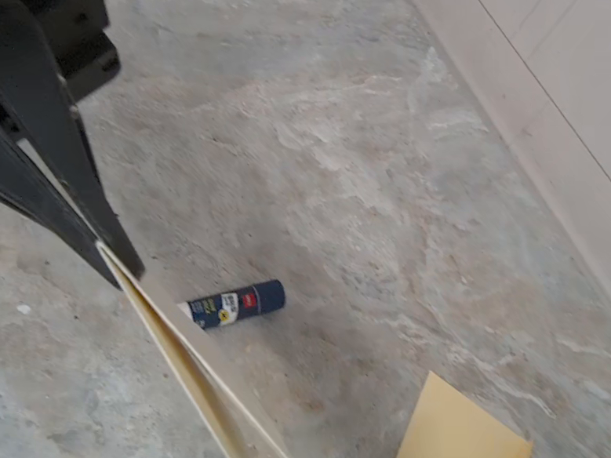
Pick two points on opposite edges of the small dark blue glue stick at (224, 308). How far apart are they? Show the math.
Physical span ≈ 8.1 cm
Edges: (190, 317), (285, 294)
Apparent span = √((285 − 190)² + (317 − 294)²) = 98 px
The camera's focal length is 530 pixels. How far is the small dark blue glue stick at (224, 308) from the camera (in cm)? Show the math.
Distance from the camera = focal length × physical span / apparent span = 530 × 8.1 / 98 = 43.8 cm
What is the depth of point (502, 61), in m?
0.72
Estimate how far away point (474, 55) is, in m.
0.75
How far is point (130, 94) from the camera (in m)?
0.54
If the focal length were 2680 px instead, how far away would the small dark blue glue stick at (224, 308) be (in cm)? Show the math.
Distance from the camera = focal length × physical span / apparent span = 2680 × 8.1 / 98 = 221.5 cm
